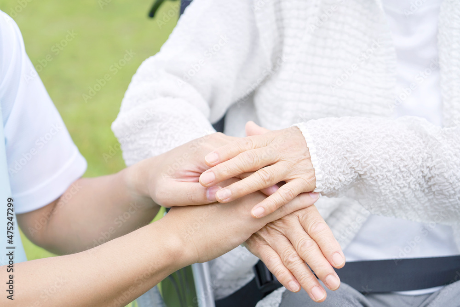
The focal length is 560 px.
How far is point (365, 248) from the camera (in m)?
0.747
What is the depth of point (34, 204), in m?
0.686
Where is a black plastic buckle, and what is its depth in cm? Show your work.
Position in the image: (265, 279)
Edge pixels: (256, 263), (272, 291)
Size in the image = sqrt((272 - 256)^2 + (291 - 263)^2) = 32 px
Actual size: about 4.2 cm
Depth = focal length * actual size / size in the image = 560 * 4.2 / 32 = 73.5 cm
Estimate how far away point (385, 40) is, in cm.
72.2
